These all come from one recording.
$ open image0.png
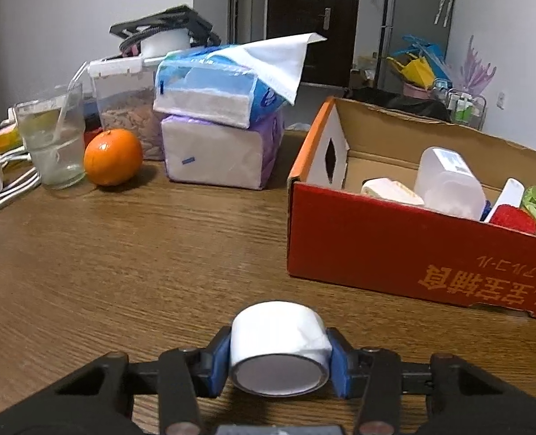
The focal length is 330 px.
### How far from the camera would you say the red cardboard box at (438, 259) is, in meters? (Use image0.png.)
approximately 0.181 m

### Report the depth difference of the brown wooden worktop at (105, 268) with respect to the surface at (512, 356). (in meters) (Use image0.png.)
approximately 0.065 m

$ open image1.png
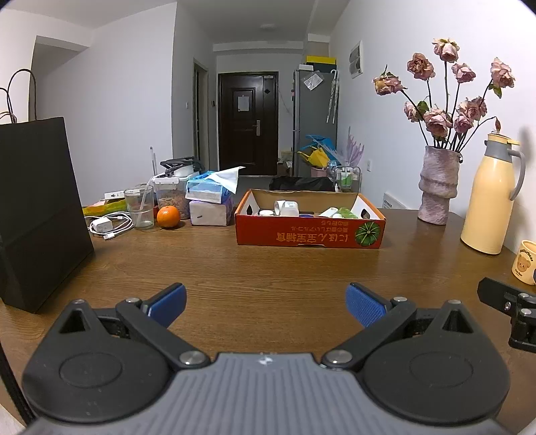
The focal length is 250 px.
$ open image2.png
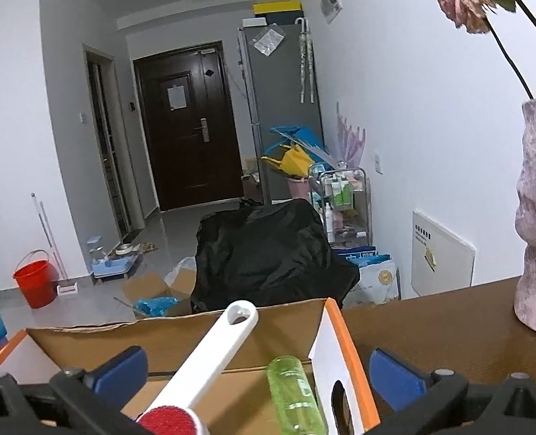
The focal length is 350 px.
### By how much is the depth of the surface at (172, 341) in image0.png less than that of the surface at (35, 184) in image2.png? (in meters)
2.088 m

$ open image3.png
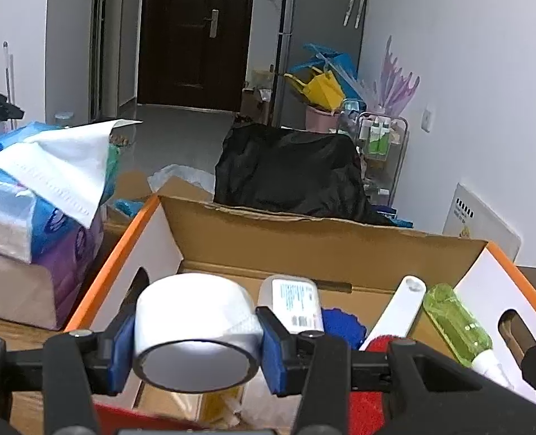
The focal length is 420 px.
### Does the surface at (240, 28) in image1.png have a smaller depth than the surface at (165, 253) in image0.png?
no

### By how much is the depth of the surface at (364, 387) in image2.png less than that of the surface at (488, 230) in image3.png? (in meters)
0.992 m

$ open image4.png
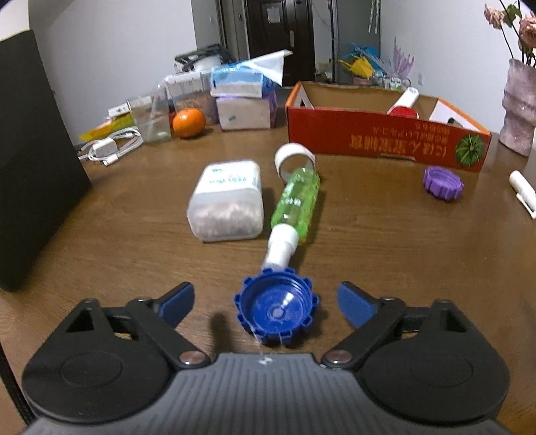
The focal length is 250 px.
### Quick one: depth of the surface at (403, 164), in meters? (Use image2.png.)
approximately 1.355 m

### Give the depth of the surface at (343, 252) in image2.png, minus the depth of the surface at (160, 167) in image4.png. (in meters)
1.385 m

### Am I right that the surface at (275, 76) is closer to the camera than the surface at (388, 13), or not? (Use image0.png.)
yes

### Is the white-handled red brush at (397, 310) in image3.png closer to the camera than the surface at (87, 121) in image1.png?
yes

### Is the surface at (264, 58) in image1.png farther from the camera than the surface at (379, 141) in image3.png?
yes

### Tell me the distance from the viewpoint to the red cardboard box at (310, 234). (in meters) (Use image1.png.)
approximately 0.537 m

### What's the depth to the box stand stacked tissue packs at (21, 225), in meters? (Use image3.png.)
approximately 0.239 m

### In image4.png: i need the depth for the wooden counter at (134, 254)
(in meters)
approximately 0.232 m

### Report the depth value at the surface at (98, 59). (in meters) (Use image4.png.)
approximately 2.134 m

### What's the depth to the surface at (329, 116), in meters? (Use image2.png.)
approximately 2.486 m

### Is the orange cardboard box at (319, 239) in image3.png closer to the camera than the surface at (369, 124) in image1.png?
yes

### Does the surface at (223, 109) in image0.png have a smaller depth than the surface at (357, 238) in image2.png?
yes

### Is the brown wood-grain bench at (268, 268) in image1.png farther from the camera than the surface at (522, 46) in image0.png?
no

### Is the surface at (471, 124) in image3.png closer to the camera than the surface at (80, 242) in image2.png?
yes

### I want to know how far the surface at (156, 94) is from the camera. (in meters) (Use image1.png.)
approximately 2.486 m

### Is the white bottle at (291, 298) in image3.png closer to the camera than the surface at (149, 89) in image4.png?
yes

